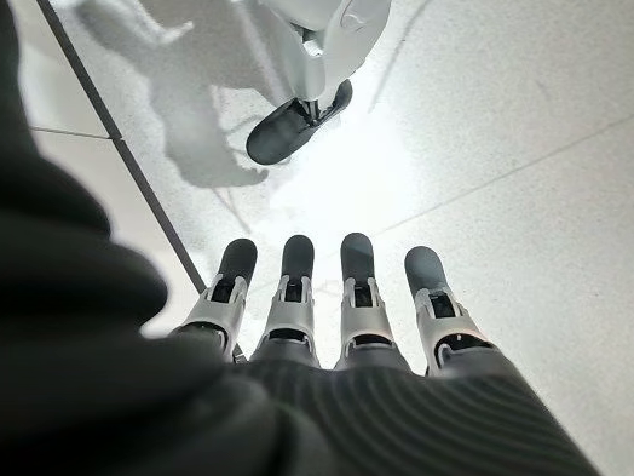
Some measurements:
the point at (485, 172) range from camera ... 599 millimeters
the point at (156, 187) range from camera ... 564 millimeters
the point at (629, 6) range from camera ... 576 millimeters
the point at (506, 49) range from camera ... 572 millimeters
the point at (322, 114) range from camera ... 522 millimeters
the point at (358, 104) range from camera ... 569 millimeters
